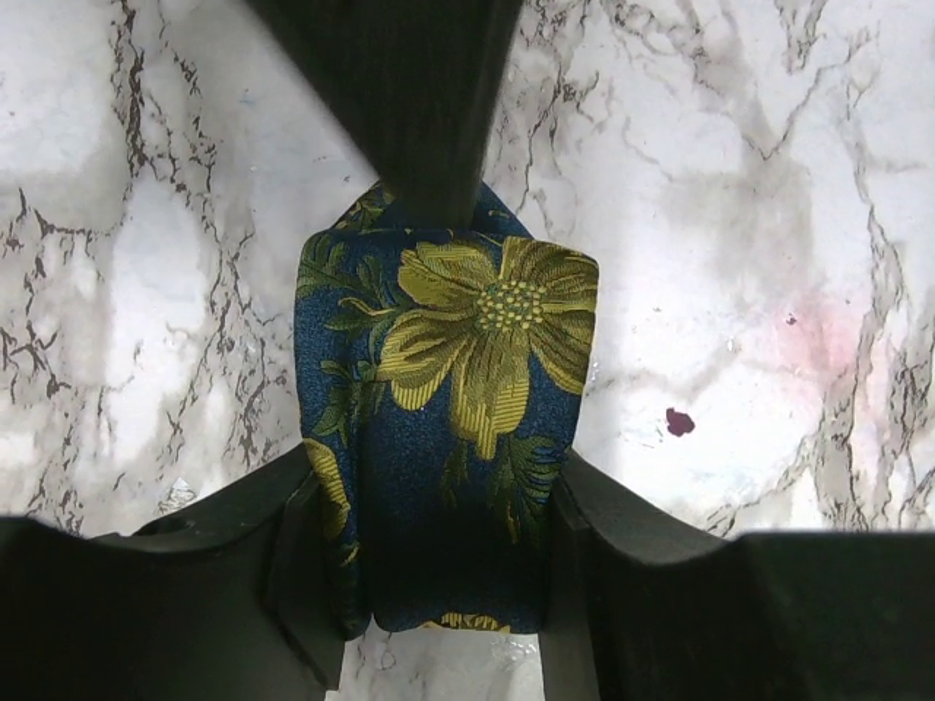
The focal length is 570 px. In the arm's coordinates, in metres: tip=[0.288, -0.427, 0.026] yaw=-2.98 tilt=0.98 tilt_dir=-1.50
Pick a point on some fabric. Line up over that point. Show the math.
Fabric: pixel (443, 339)
Going straight down, the gripper lands at: (446, 429)
Error right in the image ≈ -0.004 m
Error up in the image ≈ 0.016 m
Image right, in the arm's axes = (cos(yaw), sin(yaw)) = (cos(-2.98), sin(-2.98)) = (-0.987, -0.161)
Image up, in the arm's axes = (-sin(yaw), cos(yaw)) = (0.161, -0.987)
Move = error right × image right + error up × image up = -0.004 × (-0.987, -0.161) + 0.016 × (0.161, -0.987) = (0.007, -0.015) m
Goal = tip + move = (0.288, -0.427) + (0.007, -0.015) = (0.295, -0.442) m
Length of the move = √(0.007² + (-0.015)²) = 0.017 m
Lined up to begin with (within 0.02 m)? 0.017 < 0.02, so yes
